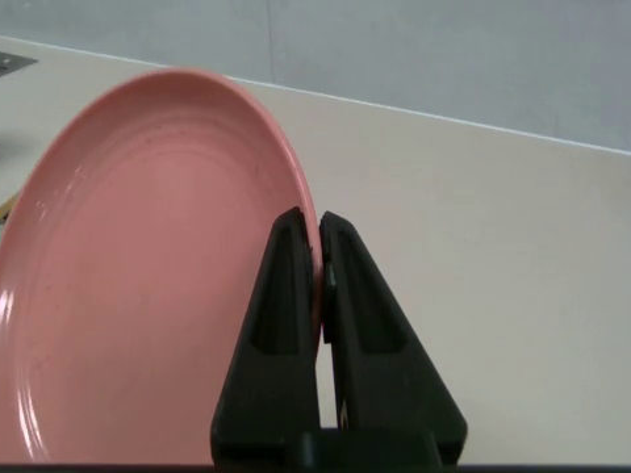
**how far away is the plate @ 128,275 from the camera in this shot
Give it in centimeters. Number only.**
16.4

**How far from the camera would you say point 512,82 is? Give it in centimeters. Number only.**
63.6

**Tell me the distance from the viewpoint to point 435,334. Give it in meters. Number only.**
0.390

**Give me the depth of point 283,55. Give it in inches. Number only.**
30.6

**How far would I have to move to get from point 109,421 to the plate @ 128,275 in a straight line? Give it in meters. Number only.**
0.055

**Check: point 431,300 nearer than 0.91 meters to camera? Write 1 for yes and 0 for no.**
1

